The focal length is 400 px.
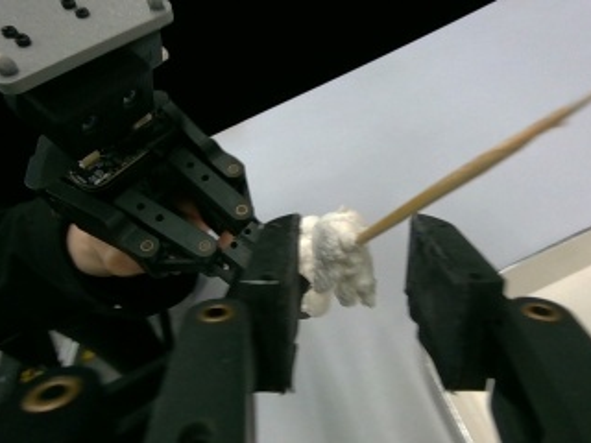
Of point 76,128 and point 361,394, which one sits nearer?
point 76,128

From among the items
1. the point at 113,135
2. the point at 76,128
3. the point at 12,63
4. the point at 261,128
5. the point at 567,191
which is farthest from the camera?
the point at 261,128

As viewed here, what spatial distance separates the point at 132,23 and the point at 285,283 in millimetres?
117

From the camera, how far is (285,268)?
0.254 ft

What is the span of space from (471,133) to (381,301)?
0.511ft

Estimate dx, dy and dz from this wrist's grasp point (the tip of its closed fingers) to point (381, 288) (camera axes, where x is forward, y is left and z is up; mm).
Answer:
(117, -34, -32)

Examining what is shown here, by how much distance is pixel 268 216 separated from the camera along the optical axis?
0.323m

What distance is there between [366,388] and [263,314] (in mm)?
141

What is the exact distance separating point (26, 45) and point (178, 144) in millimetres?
68

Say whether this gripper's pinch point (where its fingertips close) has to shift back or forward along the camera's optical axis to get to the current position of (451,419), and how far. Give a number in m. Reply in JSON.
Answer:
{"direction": "forward", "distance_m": 0.055}

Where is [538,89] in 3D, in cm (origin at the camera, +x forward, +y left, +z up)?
(29.6, -18.7, 10.2)

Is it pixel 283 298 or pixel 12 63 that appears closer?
pixel 283 298

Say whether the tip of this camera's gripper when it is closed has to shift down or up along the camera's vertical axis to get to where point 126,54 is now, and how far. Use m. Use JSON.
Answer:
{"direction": "up", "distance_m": 0.069}

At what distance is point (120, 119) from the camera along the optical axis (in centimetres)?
16.6

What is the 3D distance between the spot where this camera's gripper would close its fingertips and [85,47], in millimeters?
108

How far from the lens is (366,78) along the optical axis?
0.429 m

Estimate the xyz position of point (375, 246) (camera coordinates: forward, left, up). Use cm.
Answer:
(25.3, -5.1, -1.6)

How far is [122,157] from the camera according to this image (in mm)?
177

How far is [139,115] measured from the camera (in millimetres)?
174

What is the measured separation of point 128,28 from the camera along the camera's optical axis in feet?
0.458

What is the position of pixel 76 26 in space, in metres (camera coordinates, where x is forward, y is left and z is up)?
(0.137, 0.073, 0.065)

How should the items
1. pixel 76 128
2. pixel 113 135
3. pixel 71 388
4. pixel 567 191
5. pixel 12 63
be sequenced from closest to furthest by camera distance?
1. pixel 71 388
2. pixel 12 63
3. pixel 76 128
4. pixel 113 135
5. pixel 567 191

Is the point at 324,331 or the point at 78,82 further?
the point at 324,331

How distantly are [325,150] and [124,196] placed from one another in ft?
0.713

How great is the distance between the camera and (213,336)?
64 mm

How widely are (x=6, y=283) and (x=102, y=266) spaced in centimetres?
8.6

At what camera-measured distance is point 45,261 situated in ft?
0.822
